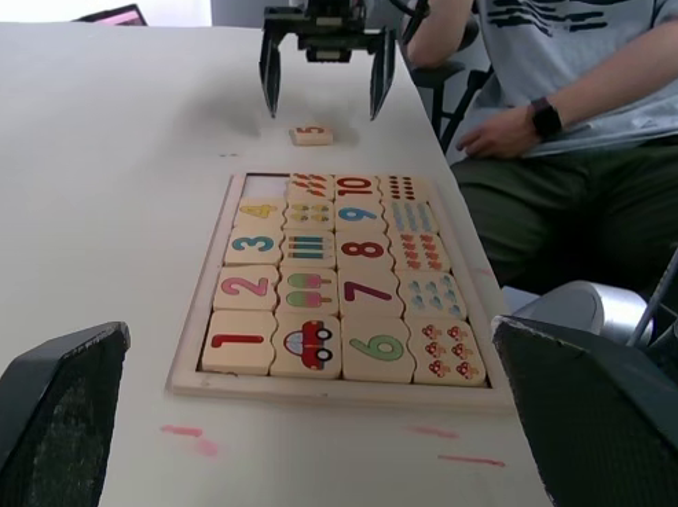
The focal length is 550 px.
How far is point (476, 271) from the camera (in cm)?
27.5
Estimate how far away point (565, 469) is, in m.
0.081
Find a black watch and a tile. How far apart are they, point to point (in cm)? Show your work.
Black watch: pixel (546, 120), depth ≈ 88.3 cm
Tile: pixel (238, 346), depth ≈ 22.4 cm
Difference across the image ≈ 55.8 cm
Depth difference = 88.3 - 22.4 = 65.9 cm
Total distance = √(difference across the image² + depth difference²) = √(55.8² + 65.9²) = 86.4 cm
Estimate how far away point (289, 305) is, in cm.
24.7
